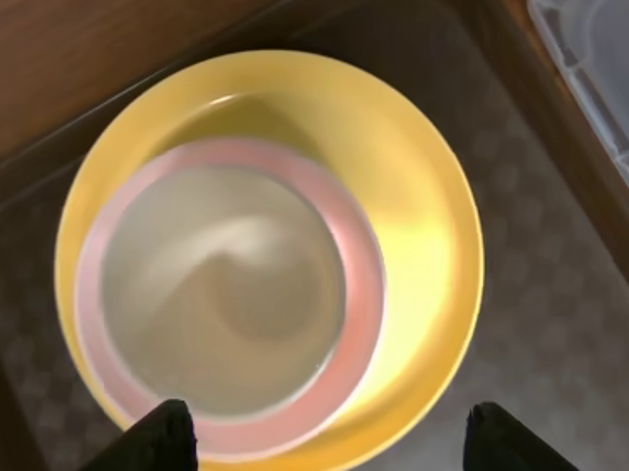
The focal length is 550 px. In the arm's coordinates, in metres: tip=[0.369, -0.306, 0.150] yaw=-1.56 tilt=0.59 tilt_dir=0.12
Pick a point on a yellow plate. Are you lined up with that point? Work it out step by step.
Yellow plate: at (428, 225)
Going straight down, the gripper lands at: (339, 371)
Error right in the picture ≈ 0.037 m
Error up in the picture ≈ 0.059 m
Picture right, in the arm's axes = (cos(yaw), sin(yaw)) = (cos(-1.56), sin(-1.56)) = (0.011, -1.000)
Picture up, in the arm's axes = (-sin(yaw), cos(yaw)) = (1.000, 0.011)
Move = error right × picture right + error up × picture up = 0.037 × (0.011, -1.000) + 0.059 × (1.000, 0.011) = (0.059, -0.036) m
New position = tip + move = (0.369, -0.306) + (0.059, -0.036) = (0.428, -0.342) m
Length of the move = √(0.059² + (-0.036)²) = 0.069 m
Lined up (within 0.02 m)? 0.069 ≥ 0.02, so no
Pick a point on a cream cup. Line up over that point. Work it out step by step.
Cream cup: at (222, 280)
Going straight down, the gripper lands at: (339, 371)
Error right in the picture ≈ -0.036 m
Error up in the picture ≈ 0.029 m
Picture right, in the arm's axes = (cos(yaw), sin(yaw)) = (cos(-1.56), sin(-1.56)) = (0.011, -1.000)
Picture up, in the arm's axes = (-sin(yaw), cos(yaw)) = (1.000, 0.011)
Move = error right × picture right + error up × picture up = -0.036 × (0.011, -1.000) + 0.029 × (1.000, 0.011) = (0.029, 0.036) m
New position = tip + move = (0.369, -0.306) + (0.029, 0.036) = (0.398, -0.270) m
Length of the move = √(0.029² + 0.036²) = 0.046 m
Lined up before moving (within 0.02 m)? 0.046 ≥ 0.02, so no
